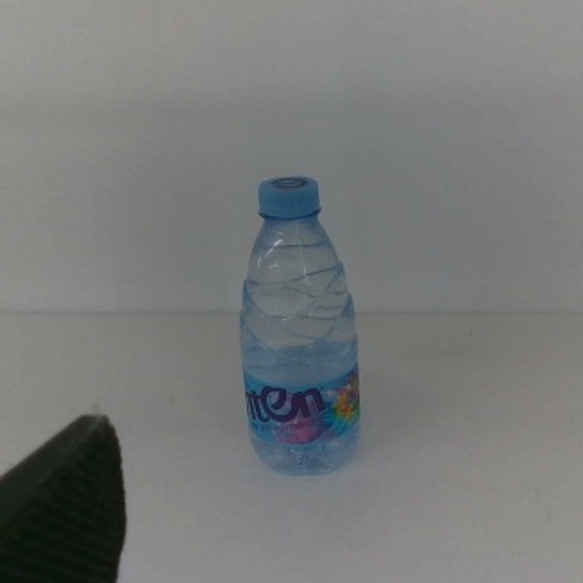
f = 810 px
**Question:** Is the bottle less than 60 centimetres away from the gripper tips or not? Answer yes or no.
**Answer:** Yes

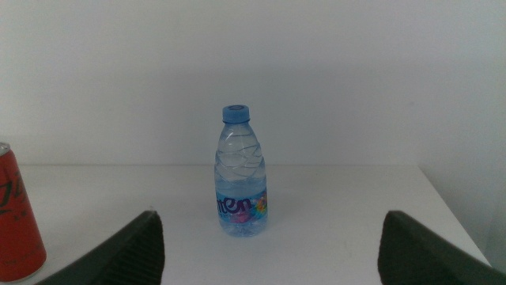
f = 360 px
**Question:** Is the bottle at x=239, y=165 less than 60 centimetres away from the gripper tips or not? Answer yes or no.
**Answer:** Yes

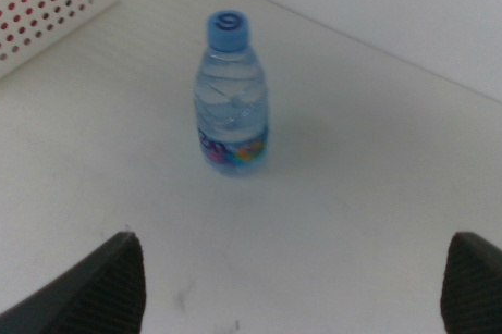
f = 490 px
**Question:** Is the bottle less than 60 centimetres away from the gripper tips or not? Answer yes or no.
**Answer:** Yes

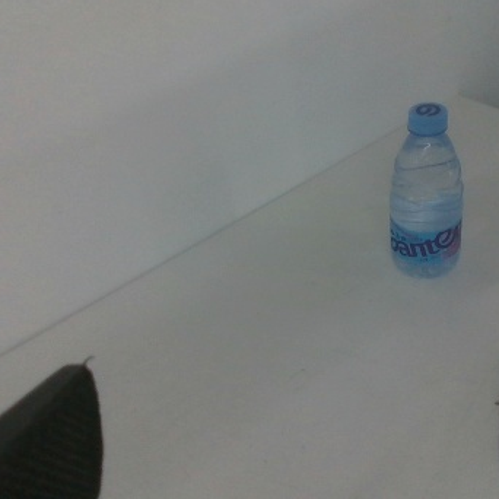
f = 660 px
**Question:** Is the bottle less than 21 centimetres away from the gripper tips or not? Answer yes or no.
**Answer:** No

